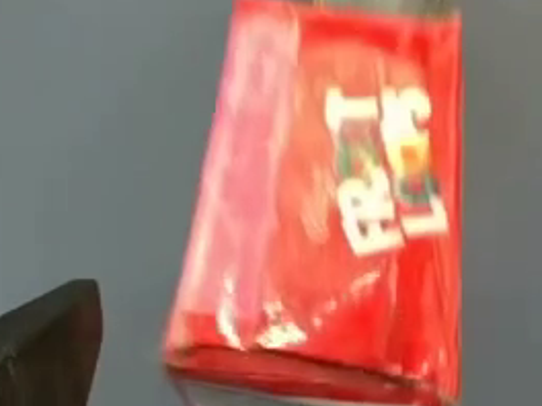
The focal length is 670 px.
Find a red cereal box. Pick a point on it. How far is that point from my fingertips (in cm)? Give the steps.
Where the fingertips would meet: at (331, 310), depth ≈ 11.0 cm
Red cereal box: at (313, 339), depth ≈ 9.9 cm
Ahead = object depth − fingertip depth = 9.9 − 11.0 = -1.1 cm
Right of the fingertips ≈ -0.4 cm
Down from the fingertips ≈ 0.2 cm
Total distance = √(ahead² + right² + down²) = √((-1.1)² + (-0.4)² + 0.2²) = 1.2 cm
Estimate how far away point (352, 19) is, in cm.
12.4
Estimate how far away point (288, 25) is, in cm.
12.3
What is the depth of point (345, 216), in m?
0.106
